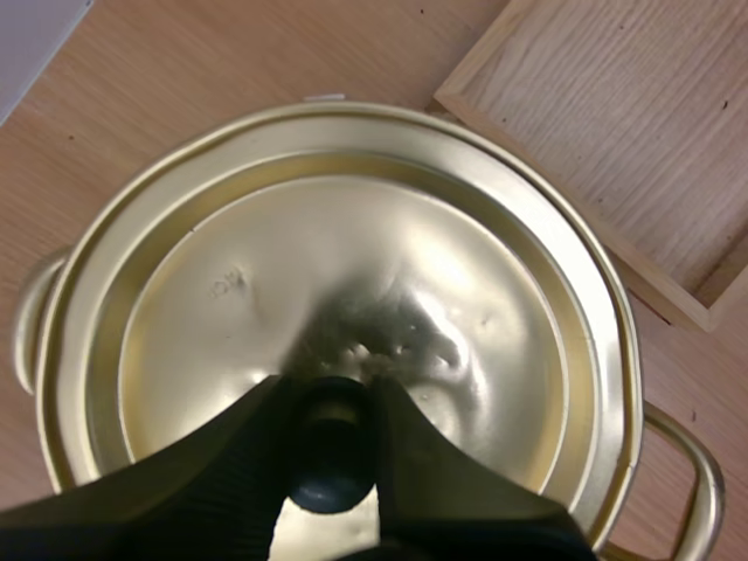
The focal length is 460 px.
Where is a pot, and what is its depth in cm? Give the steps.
Position in the image: (323, 239)
Endpoints: (32, 275), (637, 349)
Size in pixels = √((637 − 32)² + (349 − 275)²) = 610 px
Physical size ≈ 16.9 cm
Distance = focal length × physical size ÷ size in pixels = 460 × 16.9 ÷ 610 = 12.7 cm
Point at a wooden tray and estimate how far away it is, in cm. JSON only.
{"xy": [622, 96], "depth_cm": 20.6}
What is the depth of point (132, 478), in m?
0.07
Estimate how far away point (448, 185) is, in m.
0.12
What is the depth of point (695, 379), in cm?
22.7
